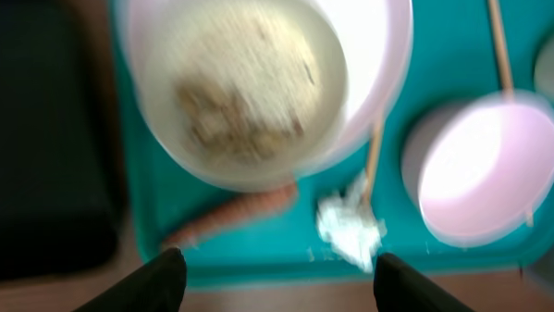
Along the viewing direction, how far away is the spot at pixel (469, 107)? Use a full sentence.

Along the camera's viewing axis, the spot at pixel (469, 107) is 0.209 meters out.

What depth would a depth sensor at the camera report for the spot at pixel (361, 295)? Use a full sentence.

The z-distance from the camera to the spot at pixel (361, 295) is 0.317 meters.

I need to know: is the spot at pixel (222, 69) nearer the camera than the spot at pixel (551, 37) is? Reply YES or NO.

YES.

